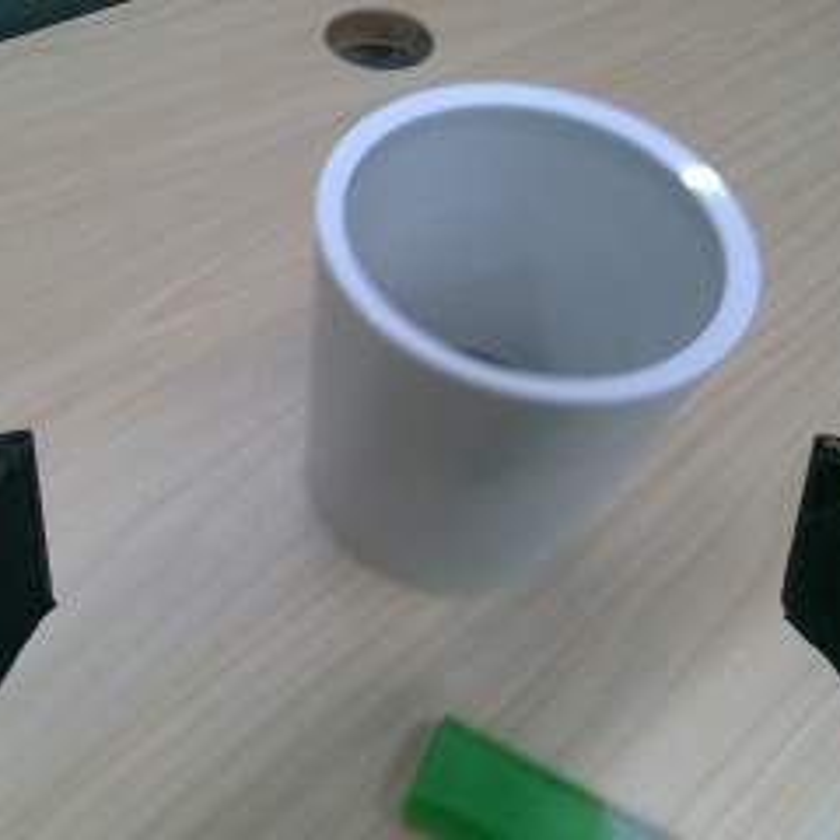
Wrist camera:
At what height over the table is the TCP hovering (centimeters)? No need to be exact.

I'd estimate 10 centimetres.

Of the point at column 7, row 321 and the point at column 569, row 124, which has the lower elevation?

It's the point at column 7, row 321.

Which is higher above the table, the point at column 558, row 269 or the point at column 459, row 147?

It's the point at column 459, row 147.

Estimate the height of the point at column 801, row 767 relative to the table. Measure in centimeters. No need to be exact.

It's 0 centimetres up.

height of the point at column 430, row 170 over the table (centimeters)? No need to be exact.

It's 8 centimetres up.

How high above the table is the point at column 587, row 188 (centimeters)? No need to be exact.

It's 8 centimetres up.

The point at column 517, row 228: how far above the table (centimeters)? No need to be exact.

Its height is 6 centimetres.

